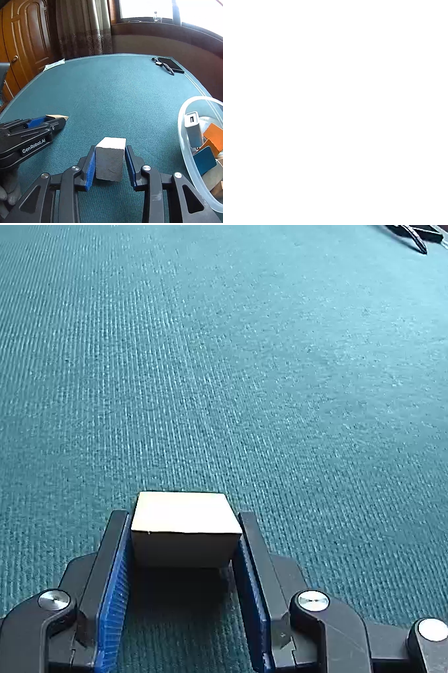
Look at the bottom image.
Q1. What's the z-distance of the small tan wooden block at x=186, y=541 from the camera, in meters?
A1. 0.108 m

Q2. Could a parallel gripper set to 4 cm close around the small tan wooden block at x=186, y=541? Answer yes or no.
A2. yes

